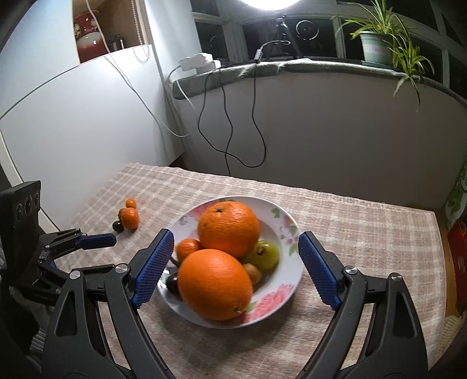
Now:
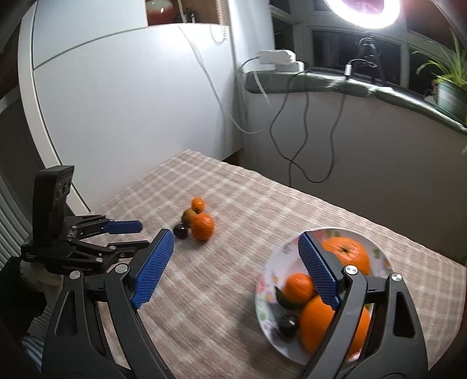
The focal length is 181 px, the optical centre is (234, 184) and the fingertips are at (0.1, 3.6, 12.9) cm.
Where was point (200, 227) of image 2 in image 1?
[125, 218]
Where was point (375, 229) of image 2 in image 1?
[289, 192]
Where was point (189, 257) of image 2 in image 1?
[123, 244]
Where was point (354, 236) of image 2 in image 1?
[248, 200]
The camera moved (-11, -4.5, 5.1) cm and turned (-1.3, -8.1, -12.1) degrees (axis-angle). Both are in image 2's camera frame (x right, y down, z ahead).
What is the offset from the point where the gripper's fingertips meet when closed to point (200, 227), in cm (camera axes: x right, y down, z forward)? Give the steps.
Same point in image 1: (125, 218)
Lens distortion: too large to triangulate
Depth ≈ 24.9 cm
Right of the camera ≈ -4.8 cm
Down from the camera ≈ 6.2 cm
From the fingertips = (right, down, depth) - fingertips = (-4.8, 6.2, 24.9) - (0.1, 3.6, 12.9) = (-4.9, 2.6, 12.0) cm
Is that point where the fingertips would close? no
